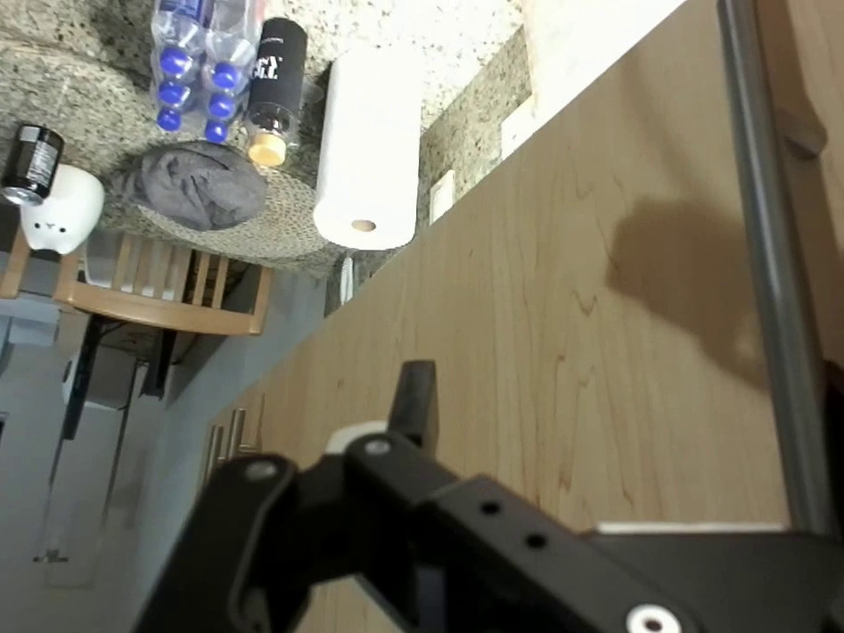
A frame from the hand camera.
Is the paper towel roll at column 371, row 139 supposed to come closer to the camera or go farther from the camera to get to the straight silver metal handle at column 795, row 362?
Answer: Closer.
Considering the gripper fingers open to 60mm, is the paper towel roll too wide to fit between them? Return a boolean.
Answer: True
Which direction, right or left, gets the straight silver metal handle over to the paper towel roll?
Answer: Left.
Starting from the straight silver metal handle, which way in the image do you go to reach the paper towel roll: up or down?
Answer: Up.
